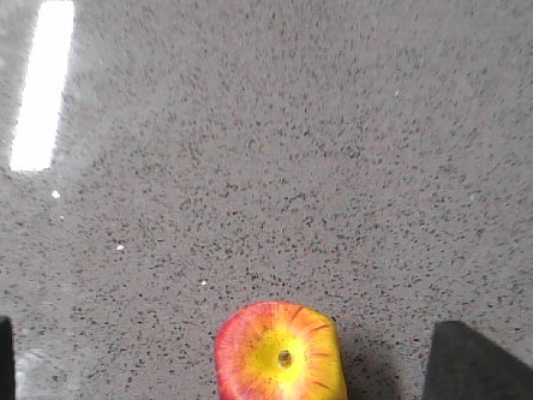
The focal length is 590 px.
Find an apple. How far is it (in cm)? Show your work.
Location: (281, 374)
Edges: (217, 384), (342, 366)
Size in the image = sqrt((342 - 217)^2 + (384 - 366)^2) = 126 px
Real size ≈ 6.0 cm
Distance = focal length * real size / size in the image = 590 * 6.0 / 126 = 28.1 cm
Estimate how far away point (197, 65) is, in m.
0.49
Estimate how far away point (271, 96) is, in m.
0.46
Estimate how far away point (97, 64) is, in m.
0.50
